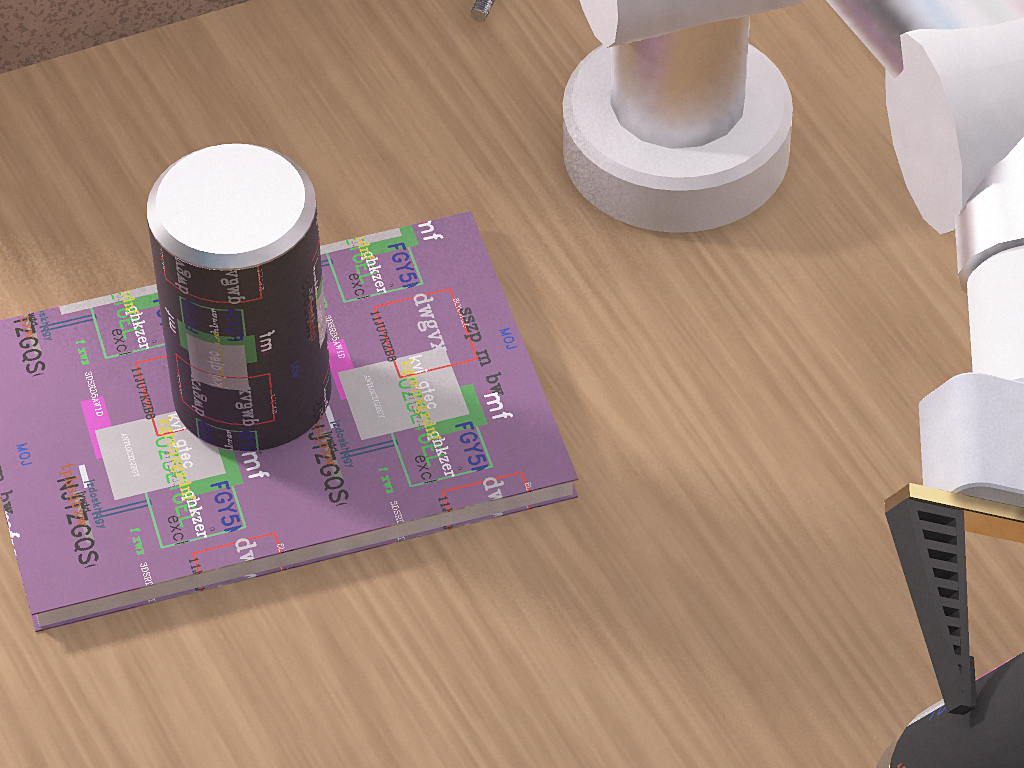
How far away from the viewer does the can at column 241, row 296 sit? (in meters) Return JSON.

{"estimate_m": 1.30}

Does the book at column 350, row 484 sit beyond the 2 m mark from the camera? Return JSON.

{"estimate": false}

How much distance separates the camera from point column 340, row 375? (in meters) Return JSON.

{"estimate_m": 1.41}

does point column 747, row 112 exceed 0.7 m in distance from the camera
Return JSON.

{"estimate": true}

